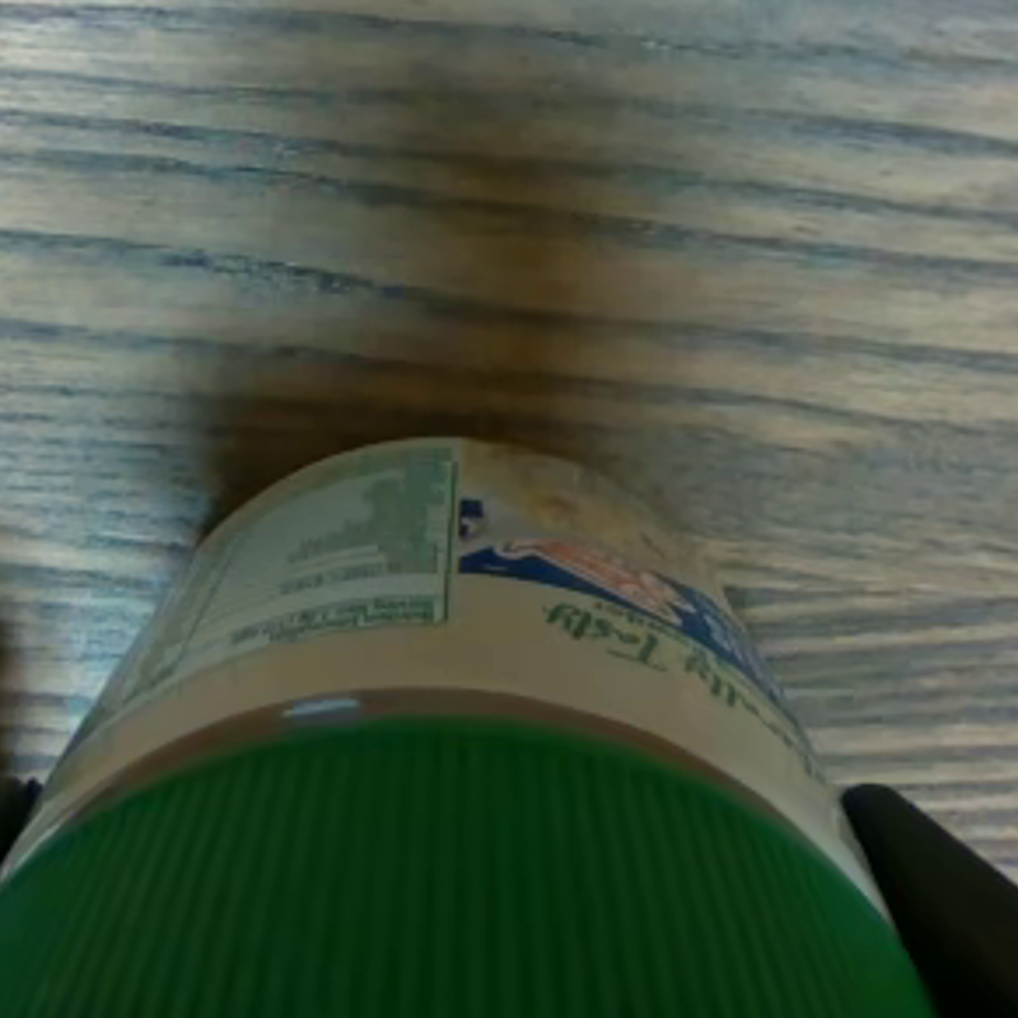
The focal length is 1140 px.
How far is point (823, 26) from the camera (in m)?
0.11
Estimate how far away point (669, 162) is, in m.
0.11
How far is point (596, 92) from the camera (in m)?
0.11
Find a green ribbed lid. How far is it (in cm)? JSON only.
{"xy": [411, 890], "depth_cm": 5.5}
